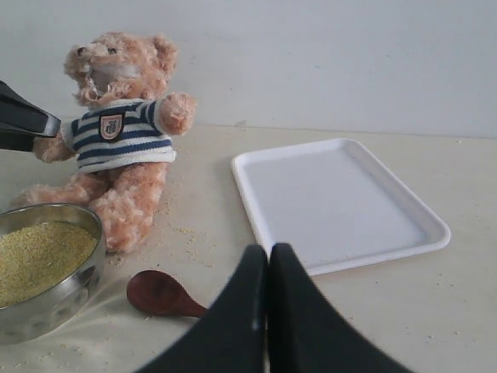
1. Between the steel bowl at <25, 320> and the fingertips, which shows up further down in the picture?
the steel bowl at <25, 320>
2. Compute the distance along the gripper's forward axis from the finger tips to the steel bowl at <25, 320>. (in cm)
about 15.0 centimetres
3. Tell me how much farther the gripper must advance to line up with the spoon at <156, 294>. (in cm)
about 21.0 centimetres
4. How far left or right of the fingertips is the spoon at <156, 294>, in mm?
99 millimetres left
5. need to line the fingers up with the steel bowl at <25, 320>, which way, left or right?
left
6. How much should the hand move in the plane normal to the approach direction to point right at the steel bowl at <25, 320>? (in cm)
17.7 centimetres left, 14.5 centimetres down
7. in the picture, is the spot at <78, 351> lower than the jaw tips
yes
